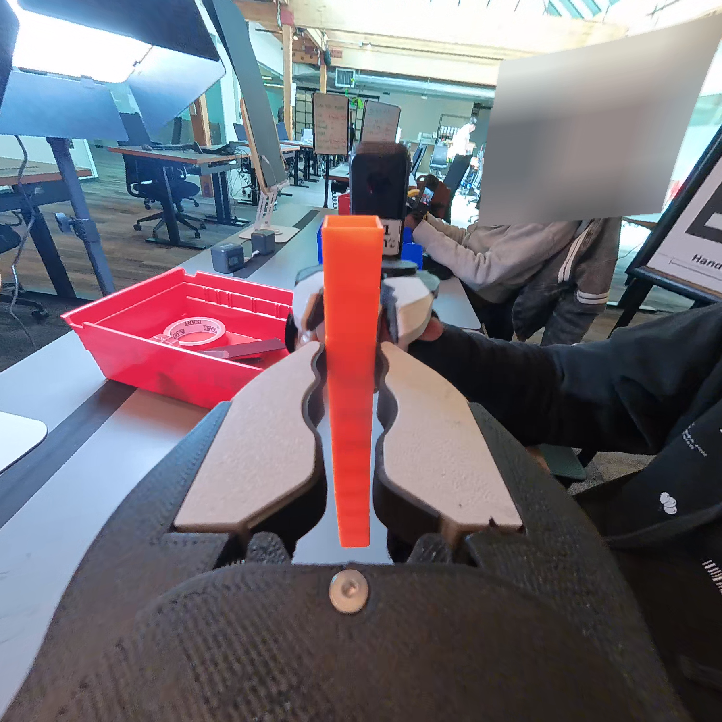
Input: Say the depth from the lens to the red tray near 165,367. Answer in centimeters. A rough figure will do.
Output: 40 centimeters.
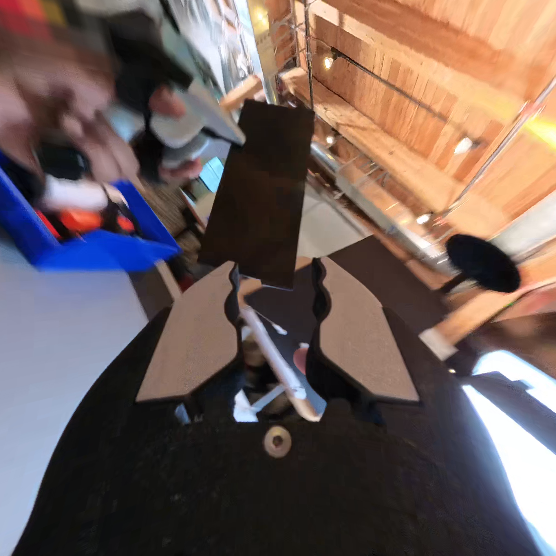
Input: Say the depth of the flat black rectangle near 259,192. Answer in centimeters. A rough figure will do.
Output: 19 centimeters.
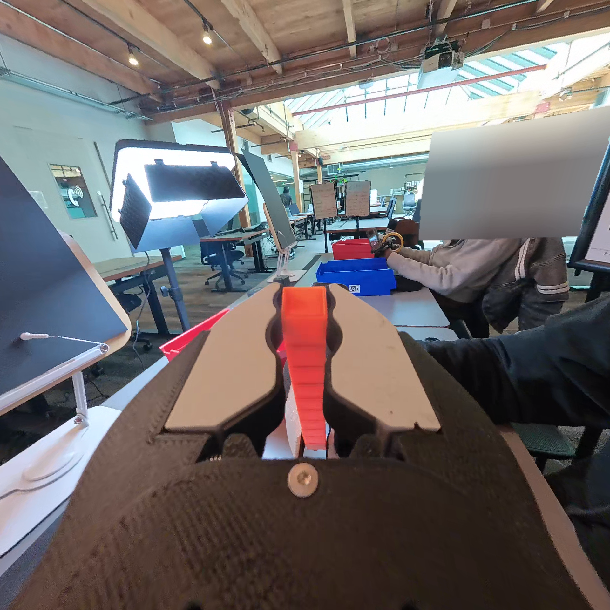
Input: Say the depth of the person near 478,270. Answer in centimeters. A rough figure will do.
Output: 93 centimeters.
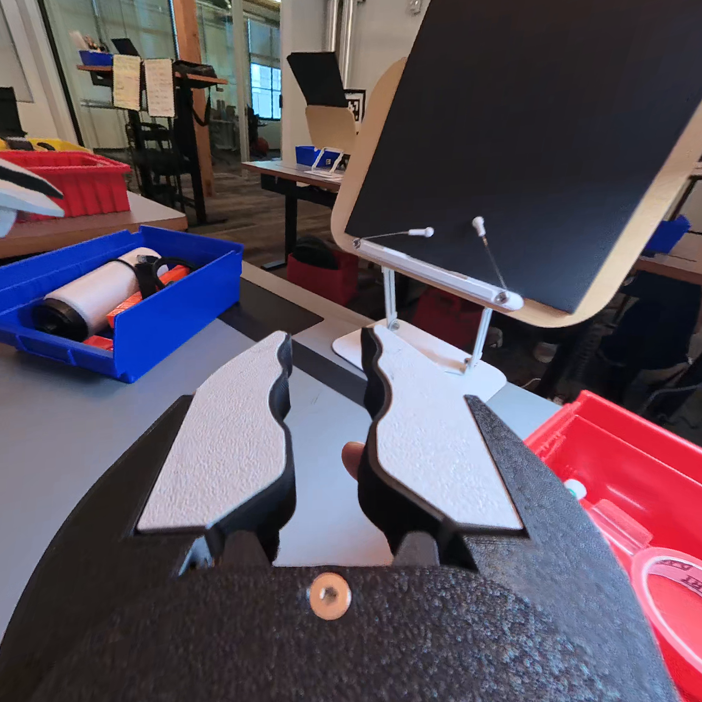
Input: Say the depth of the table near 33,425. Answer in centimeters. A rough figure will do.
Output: 34 centimeters.
